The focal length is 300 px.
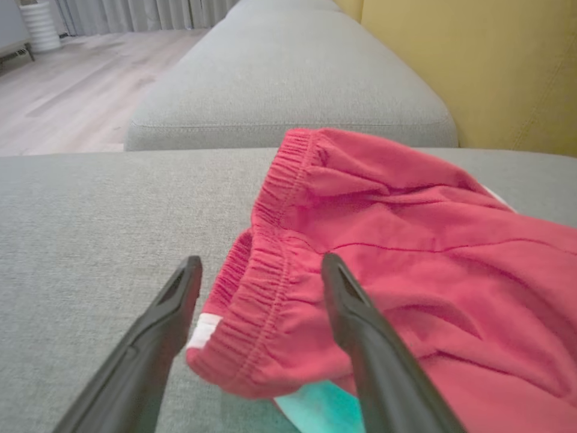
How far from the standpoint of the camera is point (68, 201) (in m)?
0.224

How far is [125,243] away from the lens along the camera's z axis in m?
0.186

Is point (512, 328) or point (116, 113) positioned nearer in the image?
point (512, 328)

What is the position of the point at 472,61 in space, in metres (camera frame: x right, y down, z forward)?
(0.292, -0.246, 0.516)

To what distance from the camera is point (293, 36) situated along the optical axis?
77.9 centimetres

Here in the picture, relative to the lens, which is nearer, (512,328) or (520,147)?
(512,328)

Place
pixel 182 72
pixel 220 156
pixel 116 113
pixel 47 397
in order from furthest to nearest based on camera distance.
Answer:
pixel 116 113 > pixel 182 72 > pixel 220 156 > pixel 47 397

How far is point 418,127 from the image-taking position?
479 mm

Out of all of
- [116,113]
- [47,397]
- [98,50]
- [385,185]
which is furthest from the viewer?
[98,50]

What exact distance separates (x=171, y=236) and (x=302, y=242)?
98mm

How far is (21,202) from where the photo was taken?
223 millimetres

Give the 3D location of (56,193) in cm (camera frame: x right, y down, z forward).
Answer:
(-19.8, -2.0, 23.4)

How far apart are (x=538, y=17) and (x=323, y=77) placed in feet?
0.938

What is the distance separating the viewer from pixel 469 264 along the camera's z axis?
0.148 metres

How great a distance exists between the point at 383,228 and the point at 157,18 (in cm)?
371.4

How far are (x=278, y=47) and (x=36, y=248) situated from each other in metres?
0.652

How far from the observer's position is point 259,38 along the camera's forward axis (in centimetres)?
75.3

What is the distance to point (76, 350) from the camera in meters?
0.128

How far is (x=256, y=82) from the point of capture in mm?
525

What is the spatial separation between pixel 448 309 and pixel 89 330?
0.171 metres

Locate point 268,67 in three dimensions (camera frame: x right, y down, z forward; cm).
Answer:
(-3.9, -27.6, 57.0)

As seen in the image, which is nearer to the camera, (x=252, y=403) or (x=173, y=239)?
(x=252, y=403)

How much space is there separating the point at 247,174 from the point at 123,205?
10.7 centimetres
